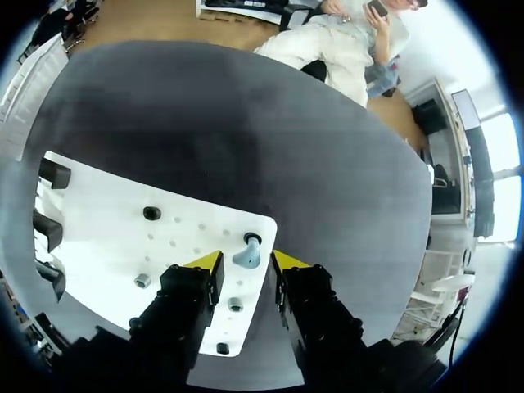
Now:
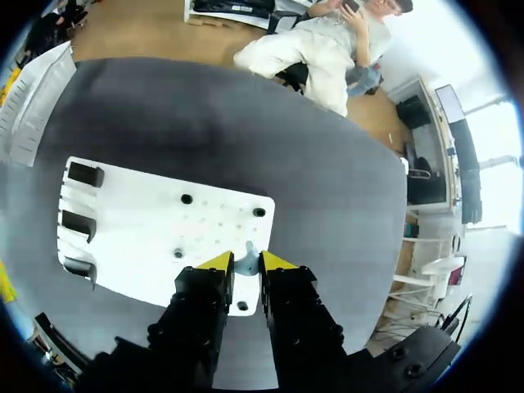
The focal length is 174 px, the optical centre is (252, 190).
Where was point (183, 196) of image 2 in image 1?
[148, 210]
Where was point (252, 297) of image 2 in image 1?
[238, 337]
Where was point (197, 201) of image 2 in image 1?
[168, 217]
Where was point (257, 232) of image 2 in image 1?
hidden
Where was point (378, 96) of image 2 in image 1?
[395, 98]
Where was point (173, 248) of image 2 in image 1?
[136, 273]
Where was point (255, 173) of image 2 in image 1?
[252, 180]
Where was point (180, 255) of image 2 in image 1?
[143, 284]
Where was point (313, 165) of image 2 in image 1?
[332, 173]
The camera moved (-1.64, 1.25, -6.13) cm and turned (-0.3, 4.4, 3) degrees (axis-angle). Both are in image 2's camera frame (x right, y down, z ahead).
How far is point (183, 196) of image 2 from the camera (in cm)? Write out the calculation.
Same point in image 1: (148, 210)
Lens distortion: too large to triangulate
Depth by eye ~ 16.9 cm
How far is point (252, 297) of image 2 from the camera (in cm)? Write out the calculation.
Same point in image 1: (238, 337)
Lens distortion: too large to triangulate
Depth by eye ~ 18.7 cm
